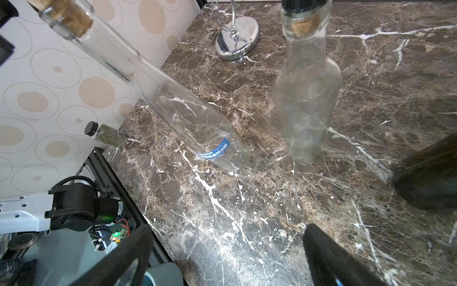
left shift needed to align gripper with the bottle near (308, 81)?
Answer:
No.
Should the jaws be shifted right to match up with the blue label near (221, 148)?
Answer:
No.
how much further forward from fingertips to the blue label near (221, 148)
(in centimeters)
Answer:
15.3
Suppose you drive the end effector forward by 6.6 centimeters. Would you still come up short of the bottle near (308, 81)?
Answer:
Yes.
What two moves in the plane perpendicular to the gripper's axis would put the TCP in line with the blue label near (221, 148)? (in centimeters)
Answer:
left: 1.1 / down: 2.9
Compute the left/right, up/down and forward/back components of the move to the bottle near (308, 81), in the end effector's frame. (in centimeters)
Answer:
right: 6.9 / up: 6.9 / forward: 8.4
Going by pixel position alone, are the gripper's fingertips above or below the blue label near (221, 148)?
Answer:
Below.
